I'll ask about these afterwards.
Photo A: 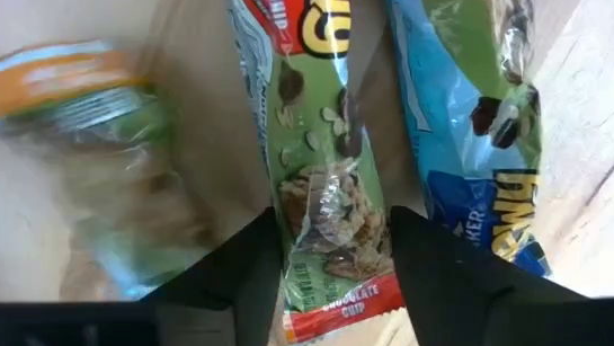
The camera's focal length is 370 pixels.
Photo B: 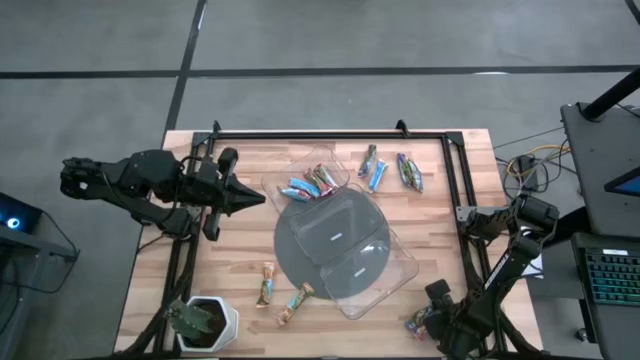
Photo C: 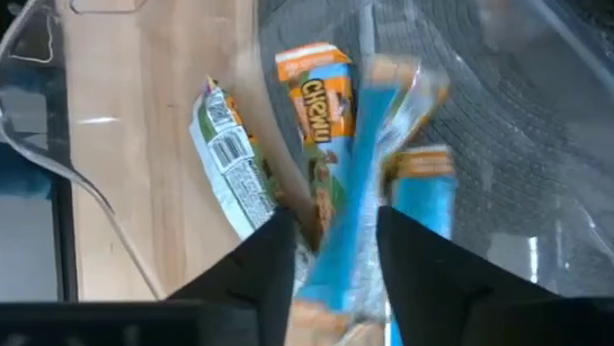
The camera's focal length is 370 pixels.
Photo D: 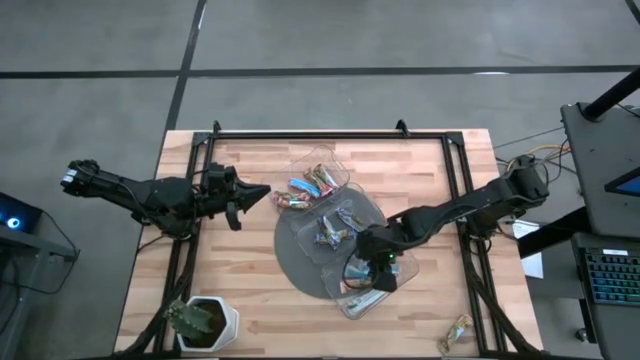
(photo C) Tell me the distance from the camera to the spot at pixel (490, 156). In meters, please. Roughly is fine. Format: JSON {"estimate_m": 0.18}
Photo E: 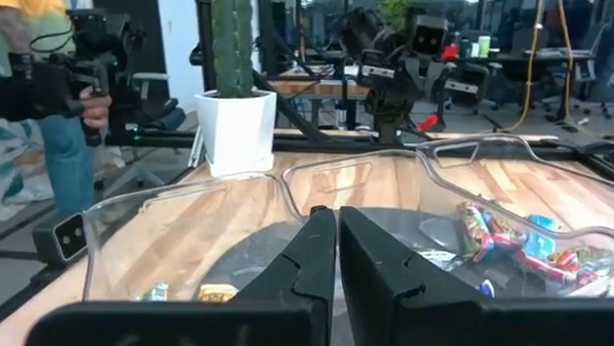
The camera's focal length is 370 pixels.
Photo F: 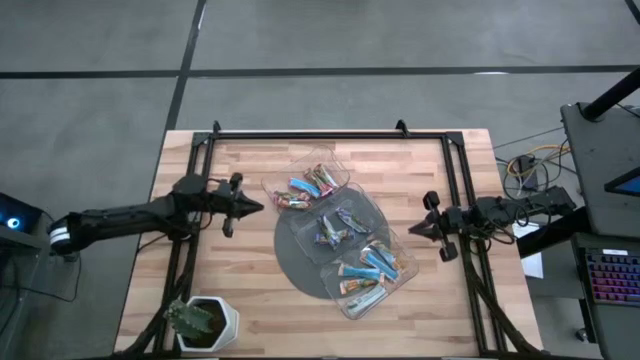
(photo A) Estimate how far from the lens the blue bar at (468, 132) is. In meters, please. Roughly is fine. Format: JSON {"estimate_m": 0.08}
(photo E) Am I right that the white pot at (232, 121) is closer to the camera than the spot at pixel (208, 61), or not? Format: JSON {"estimate": true}
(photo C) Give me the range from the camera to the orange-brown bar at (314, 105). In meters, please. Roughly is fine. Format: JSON {"estimate_m": 0.19}
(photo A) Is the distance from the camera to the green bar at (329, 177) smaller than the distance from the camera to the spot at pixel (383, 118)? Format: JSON {"estimate": true}
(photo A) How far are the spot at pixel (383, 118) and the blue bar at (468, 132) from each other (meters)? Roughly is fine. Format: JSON {"estimate_m": 0.03}
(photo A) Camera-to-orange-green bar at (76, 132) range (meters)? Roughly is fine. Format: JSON {"estimate_m": 0.09}
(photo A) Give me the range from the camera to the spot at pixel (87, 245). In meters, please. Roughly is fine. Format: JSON {"estimate_m": 0.11}
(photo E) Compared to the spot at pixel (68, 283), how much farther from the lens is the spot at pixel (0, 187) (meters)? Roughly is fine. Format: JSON {"estimate_m": 1.99}
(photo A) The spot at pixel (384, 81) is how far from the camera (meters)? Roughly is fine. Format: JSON {"estimate_m": 0.10}
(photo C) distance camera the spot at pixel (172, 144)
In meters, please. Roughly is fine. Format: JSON {"estimate_m": 0.24}
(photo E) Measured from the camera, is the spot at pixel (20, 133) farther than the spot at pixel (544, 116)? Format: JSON {"estimate": false}
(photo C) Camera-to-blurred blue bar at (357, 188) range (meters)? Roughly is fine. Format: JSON {"estimate_m": 0.18}
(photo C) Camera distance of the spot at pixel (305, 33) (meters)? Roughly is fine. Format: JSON {"estimate_m": 0.21}
